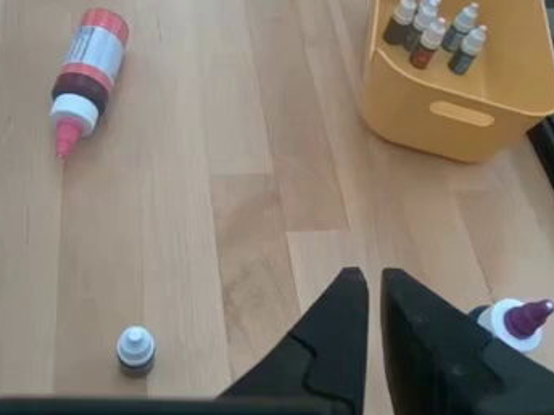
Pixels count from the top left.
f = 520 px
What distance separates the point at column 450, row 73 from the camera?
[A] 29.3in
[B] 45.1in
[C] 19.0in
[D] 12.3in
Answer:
C
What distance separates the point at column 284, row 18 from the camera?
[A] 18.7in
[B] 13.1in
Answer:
A
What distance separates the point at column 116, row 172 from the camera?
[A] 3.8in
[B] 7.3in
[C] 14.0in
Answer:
C
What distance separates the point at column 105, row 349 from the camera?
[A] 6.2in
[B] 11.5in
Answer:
B
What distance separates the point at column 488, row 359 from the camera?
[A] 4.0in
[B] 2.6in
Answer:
B
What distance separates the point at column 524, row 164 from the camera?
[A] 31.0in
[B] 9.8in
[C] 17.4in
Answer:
C
